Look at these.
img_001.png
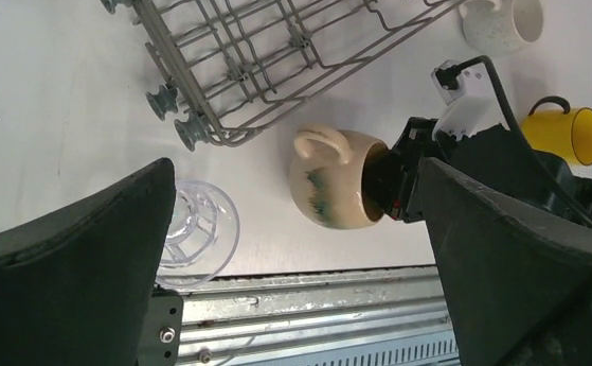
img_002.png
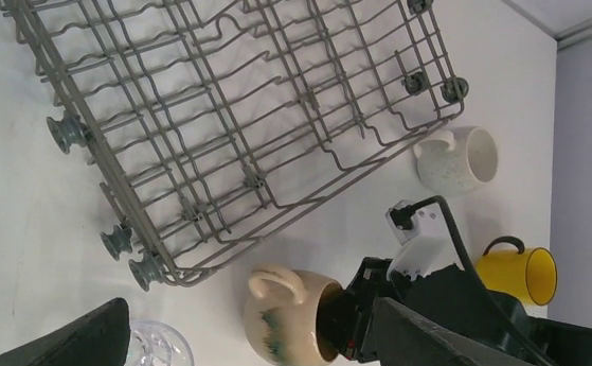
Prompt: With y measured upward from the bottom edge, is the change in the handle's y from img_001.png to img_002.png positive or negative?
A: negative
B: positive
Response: A

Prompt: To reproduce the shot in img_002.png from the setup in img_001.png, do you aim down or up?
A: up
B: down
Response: A

